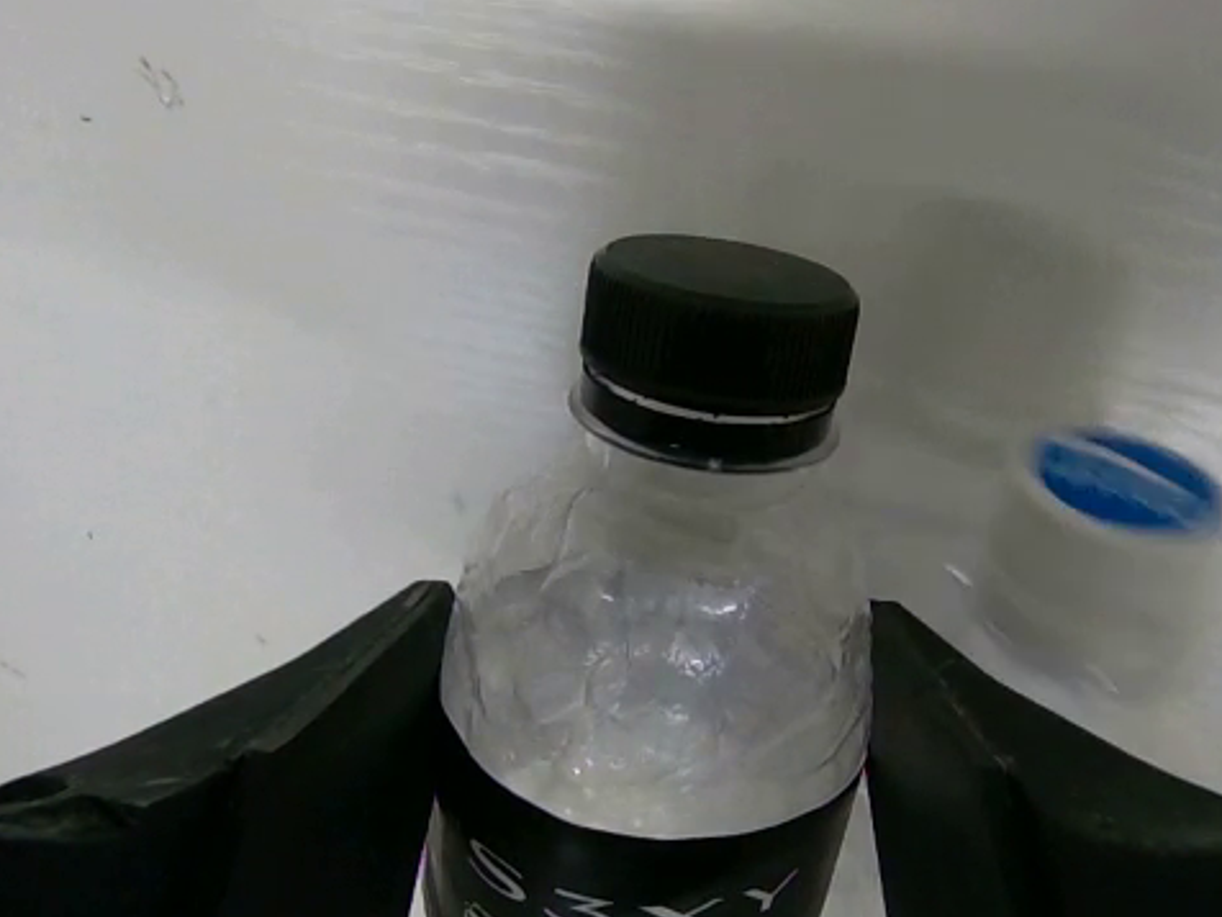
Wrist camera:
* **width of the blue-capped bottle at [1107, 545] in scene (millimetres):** 45
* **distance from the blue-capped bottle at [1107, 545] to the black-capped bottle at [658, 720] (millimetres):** 106
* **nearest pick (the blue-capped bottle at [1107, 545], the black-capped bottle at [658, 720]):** black-capped bottle
